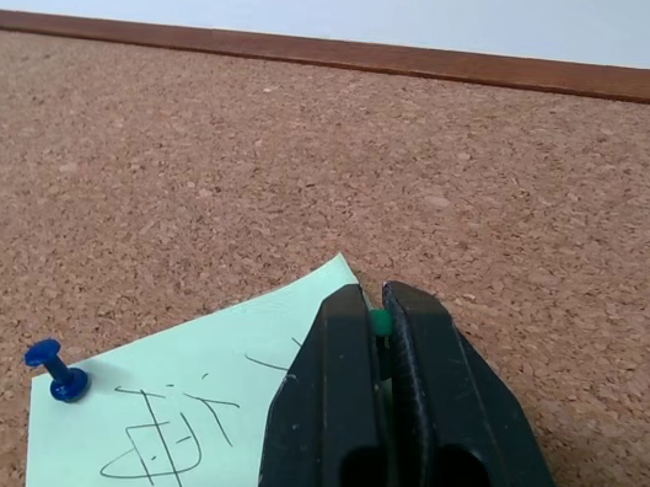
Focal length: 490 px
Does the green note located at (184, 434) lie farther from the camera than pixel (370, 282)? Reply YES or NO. NO
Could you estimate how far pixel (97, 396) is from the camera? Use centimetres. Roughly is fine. About 10 cm
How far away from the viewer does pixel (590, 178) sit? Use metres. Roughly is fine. About 0.13 m
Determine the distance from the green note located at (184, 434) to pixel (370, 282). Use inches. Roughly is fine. About 2 in
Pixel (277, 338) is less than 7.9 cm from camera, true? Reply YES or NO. NO
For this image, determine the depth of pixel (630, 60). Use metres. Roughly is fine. About 0.18 m
